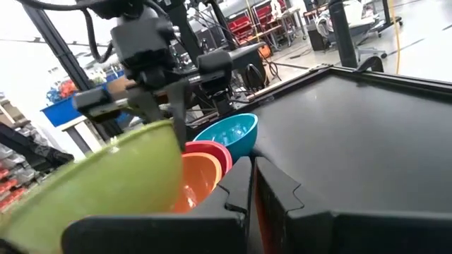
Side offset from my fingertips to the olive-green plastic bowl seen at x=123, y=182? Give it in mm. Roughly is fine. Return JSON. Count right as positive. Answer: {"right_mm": -91}
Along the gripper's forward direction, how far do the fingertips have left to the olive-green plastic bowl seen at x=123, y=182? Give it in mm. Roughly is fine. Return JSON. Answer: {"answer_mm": 54}
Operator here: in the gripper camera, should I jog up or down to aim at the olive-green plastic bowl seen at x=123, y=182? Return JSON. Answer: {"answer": "down"}
